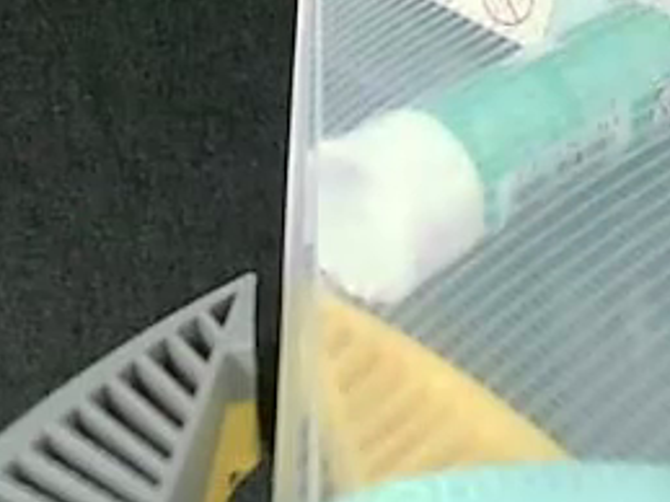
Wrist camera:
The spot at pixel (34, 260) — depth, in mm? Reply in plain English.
The distance between the lens and the spot at pixel (34, 260) is 255 mm.

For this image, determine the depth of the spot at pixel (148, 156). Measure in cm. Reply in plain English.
The spot at pixel (148, 156) has a depth from the camera of 24.8 cm.

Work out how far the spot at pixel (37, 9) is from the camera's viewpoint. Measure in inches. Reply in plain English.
In this image, the depth of the spot at pixel (37, 9) is roughly 9.4 in.

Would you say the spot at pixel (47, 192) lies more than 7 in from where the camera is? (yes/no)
Yes

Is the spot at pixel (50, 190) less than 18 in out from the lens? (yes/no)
Yes

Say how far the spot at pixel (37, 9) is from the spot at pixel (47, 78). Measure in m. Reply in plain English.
The real-world distance between the spot at pixel (37, 9) and the spot at pixel (47, 78) is approximately 0.015 m.

